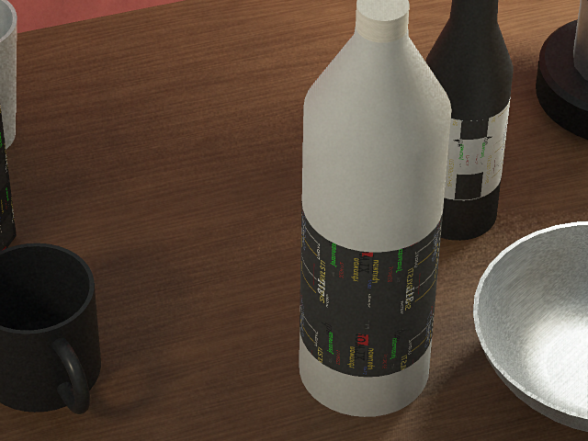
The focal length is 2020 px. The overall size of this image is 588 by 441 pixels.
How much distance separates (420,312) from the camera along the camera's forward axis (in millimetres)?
1285

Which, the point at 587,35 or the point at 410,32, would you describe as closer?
the point at 587,35

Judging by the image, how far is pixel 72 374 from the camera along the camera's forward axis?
4.194ft

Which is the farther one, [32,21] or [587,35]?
[32,21]

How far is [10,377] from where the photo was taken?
1314 mm

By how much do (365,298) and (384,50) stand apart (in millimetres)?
178

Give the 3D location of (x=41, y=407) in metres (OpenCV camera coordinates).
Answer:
(-0.166, 0.123, 1.333)

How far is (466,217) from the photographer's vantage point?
1437 millimetres

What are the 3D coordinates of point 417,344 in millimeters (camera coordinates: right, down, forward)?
(80, 80, 1306)

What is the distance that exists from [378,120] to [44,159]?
417 mm

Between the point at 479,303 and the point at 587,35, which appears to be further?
the point at 587,35

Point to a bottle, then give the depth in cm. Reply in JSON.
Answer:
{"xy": [371, 218], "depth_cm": 120.7}

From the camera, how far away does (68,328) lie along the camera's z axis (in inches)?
50.86

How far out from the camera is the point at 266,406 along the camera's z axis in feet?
4.400

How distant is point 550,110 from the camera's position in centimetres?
153.8

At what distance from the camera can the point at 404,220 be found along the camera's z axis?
1212 mm

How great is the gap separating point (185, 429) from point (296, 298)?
0.139 metres
